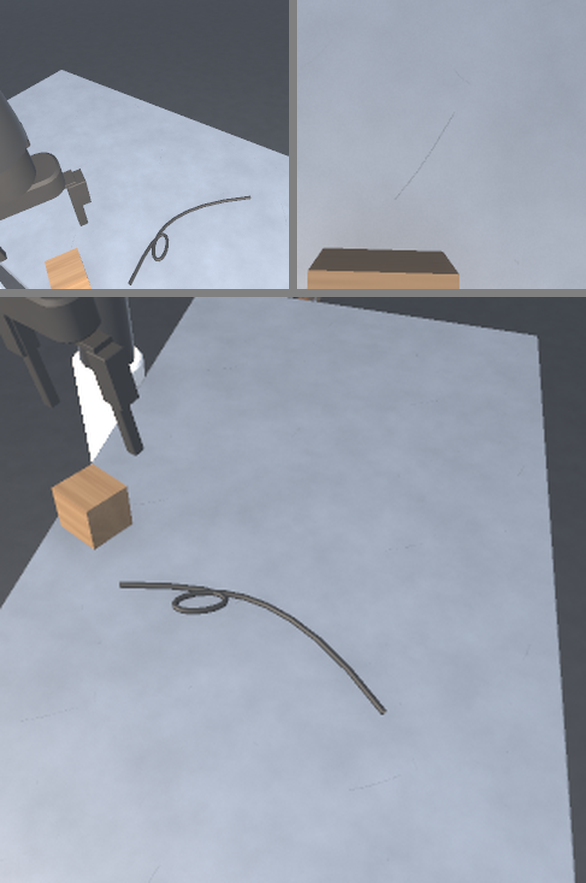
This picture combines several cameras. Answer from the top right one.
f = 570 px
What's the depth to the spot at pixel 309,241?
243 mm
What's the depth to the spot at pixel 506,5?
256 mm
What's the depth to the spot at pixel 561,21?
258 mm
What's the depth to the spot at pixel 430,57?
251 mm
